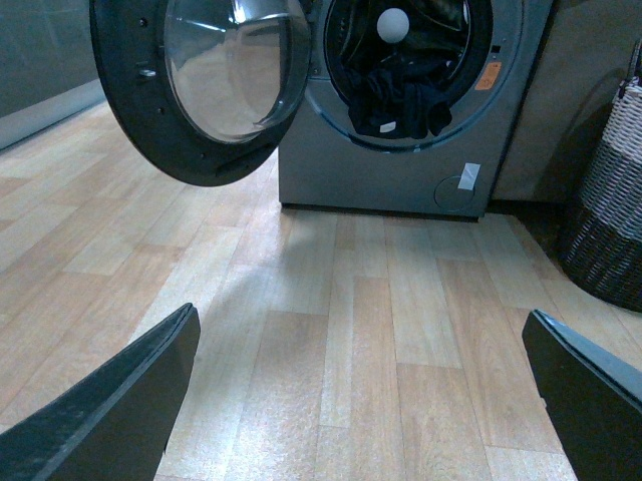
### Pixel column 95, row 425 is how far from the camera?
Roughly 6.3 cm from the viewpoint.

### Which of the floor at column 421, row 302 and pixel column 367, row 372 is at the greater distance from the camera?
The floor at column 421, row 302 is farther.

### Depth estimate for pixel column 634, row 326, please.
88.6 cm.

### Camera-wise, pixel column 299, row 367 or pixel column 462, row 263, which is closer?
That's pixel column 299, row 367.

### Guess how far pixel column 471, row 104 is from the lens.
It's about 98.1 cm away.

